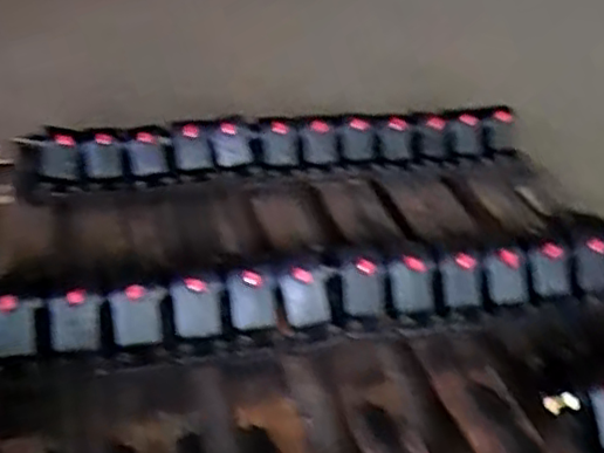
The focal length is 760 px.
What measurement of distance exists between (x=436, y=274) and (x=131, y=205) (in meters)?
0.617

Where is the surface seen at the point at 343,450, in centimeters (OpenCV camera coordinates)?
(5.9, 31.7, 107.5)

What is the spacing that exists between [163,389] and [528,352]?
53.7cm

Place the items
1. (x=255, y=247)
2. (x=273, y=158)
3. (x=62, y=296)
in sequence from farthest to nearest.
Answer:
1. (x=273, y=158)
2. (x=255, y=247)
3. (x=62, y=296)

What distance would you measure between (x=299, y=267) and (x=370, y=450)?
29.5 centimetres

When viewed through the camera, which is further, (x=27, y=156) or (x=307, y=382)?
(x=27, y=156)

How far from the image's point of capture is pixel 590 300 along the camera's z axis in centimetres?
121.9

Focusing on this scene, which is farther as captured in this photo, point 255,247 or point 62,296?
point 255,247

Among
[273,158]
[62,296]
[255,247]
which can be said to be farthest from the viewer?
[273,158]

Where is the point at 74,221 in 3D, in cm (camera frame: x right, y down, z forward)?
(-43.9, -0.9, 146.3)

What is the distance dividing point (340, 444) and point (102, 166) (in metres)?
0.746

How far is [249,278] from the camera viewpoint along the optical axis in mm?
1132

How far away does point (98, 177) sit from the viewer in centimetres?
149.2

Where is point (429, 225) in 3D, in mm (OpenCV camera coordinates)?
(248, -2, 1504)

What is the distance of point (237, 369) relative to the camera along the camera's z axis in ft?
3.587

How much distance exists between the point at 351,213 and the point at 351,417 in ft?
1.852

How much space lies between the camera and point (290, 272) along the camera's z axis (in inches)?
45.49

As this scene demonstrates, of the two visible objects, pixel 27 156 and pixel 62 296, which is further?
pixel 27 156

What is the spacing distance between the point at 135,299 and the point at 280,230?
44.4 cm

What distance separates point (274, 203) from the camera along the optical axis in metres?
1.462

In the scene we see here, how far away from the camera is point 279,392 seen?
1.099 metres

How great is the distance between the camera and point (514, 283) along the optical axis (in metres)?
1.254

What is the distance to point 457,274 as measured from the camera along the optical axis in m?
1.190
